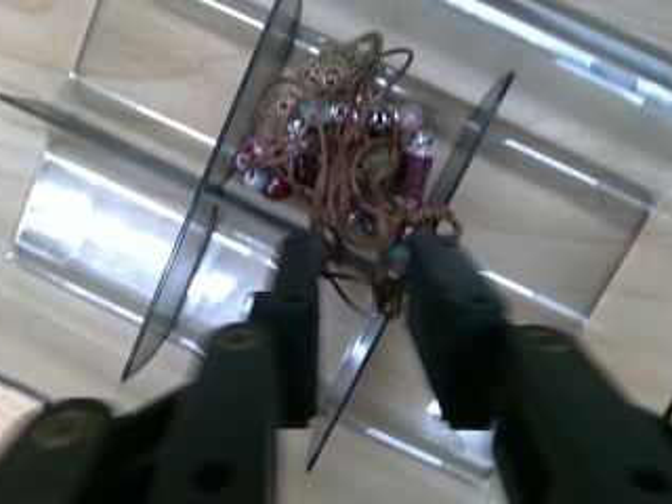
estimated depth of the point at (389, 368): 15.0 centimetres
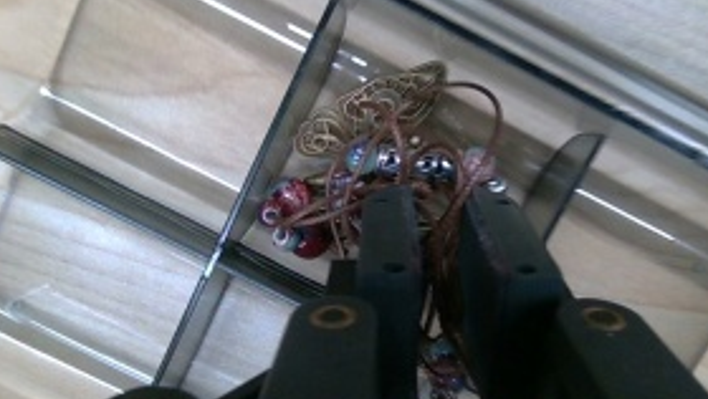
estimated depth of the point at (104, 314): 14.8 centimetres
